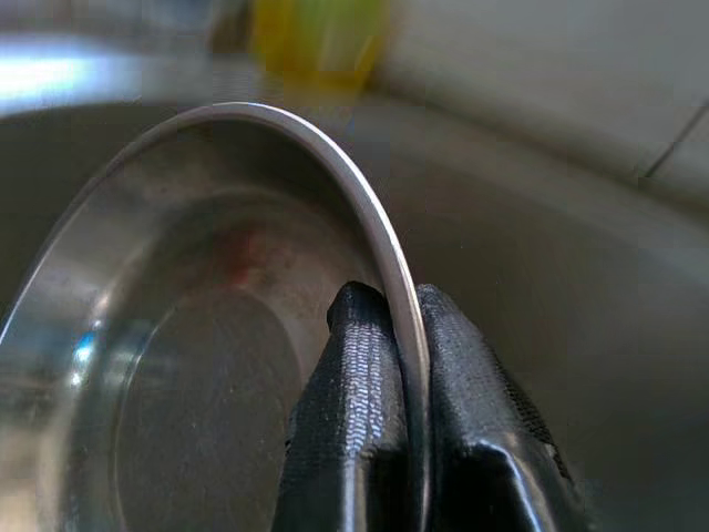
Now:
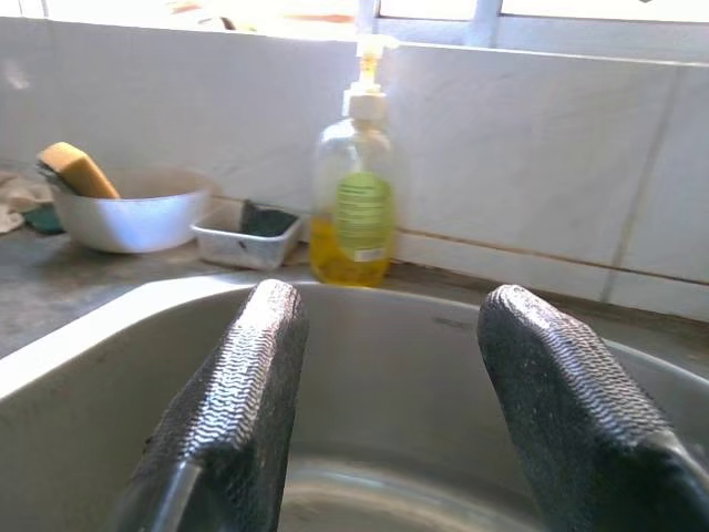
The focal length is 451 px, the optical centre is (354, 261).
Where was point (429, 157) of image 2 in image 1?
out of view
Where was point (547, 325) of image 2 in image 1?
on the gripper
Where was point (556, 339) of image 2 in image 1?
on the gripper
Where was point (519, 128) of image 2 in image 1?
out of view
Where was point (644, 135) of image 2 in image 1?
out of view
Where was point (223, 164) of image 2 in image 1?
out of view
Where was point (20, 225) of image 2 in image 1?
out of view
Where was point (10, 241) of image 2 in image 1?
out of view
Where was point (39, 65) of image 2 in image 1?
out of view
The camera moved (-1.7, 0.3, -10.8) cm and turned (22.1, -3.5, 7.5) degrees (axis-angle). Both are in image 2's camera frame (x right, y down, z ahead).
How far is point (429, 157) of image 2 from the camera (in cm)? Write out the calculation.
In image 1: out of view, so can't triangulate
Depth ≈ 39.3 cm
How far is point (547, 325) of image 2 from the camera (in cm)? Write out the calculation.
In image 1: it moves with the camera, so can't triangulate
Depth ≈ 7.8 cm
